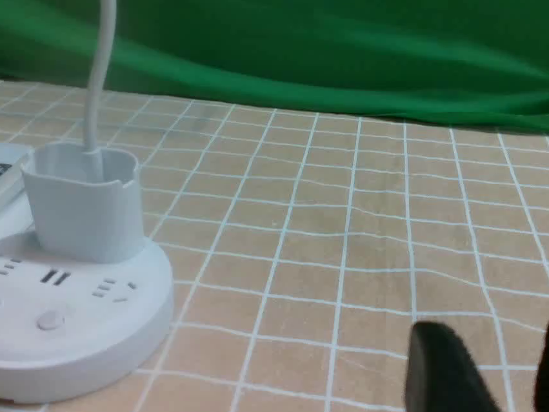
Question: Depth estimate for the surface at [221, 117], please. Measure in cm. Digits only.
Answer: 65.9

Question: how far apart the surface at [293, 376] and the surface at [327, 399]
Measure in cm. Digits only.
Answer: 2.4

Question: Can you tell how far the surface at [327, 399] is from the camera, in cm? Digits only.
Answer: 32.0

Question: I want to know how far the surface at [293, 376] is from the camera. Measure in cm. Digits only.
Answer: 33.4

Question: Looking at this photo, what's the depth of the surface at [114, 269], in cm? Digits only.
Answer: 36.0

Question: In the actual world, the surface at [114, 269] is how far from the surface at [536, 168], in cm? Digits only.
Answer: 41.4

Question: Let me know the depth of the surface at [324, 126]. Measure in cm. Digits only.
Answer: 64.2

